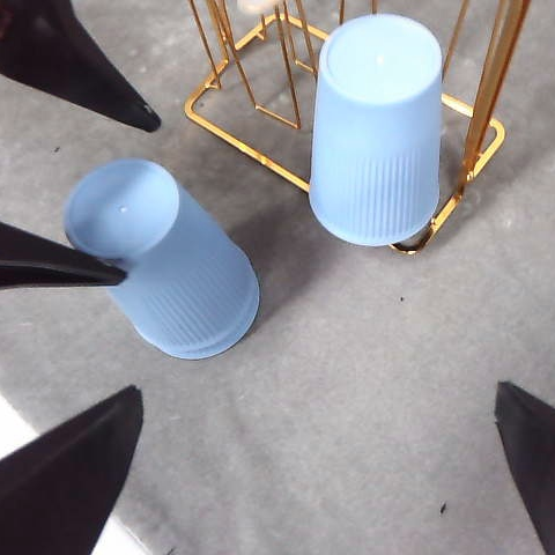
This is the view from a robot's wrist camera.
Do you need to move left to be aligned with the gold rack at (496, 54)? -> no
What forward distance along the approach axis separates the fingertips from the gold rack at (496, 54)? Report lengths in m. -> 0.177 m
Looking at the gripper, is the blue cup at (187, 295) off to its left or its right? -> left
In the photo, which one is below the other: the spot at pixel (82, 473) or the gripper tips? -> the spot at pixel (82, 473)
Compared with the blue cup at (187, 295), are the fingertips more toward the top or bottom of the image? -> bottom
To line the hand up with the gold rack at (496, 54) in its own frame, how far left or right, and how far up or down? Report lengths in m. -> 0.087 m right, 0.080 m up
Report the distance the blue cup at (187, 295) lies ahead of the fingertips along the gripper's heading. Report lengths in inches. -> 6.0 in
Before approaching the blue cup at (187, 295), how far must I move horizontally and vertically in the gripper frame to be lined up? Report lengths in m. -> 0.071 m left, 0.038 m down
